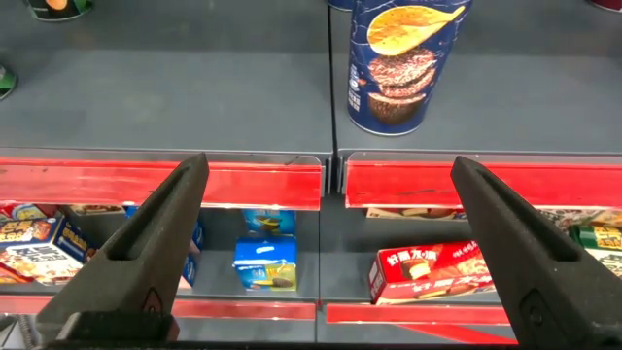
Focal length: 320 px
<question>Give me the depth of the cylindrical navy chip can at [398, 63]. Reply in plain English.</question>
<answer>It's about 21.7 cm away.</answer>
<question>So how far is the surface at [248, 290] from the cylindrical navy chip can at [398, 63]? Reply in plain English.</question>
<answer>roughly 51.3 cm</answer>
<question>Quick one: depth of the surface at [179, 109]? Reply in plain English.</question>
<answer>I'd estimate 28.6 cm.</answer>
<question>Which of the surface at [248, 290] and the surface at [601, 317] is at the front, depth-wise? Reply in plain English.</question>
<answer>The surface at [601, 317] is nearer the lens.</answer>
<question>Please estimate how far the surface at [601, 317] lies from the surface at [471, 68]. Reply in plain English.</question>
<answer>Estimated: 30.5 cm.</answer>
